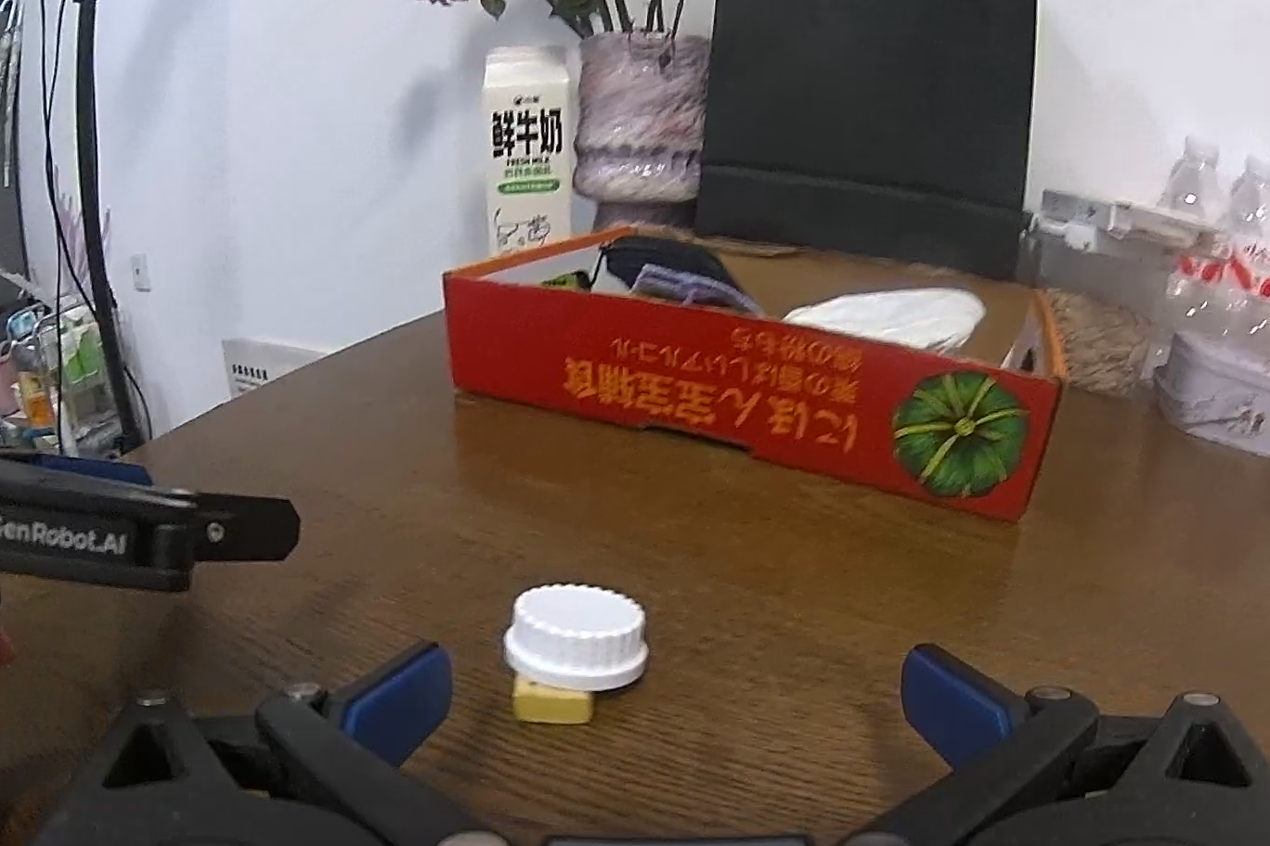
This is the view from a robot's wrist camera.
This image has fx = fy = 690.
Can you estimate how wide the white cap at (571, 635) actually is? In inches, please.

1.5in

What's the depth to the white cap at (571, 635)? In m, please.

0.181m

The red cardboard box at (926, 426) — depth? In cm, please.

28.5cm

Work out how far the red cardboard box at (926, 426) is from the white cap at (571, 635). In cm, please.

18.3cm

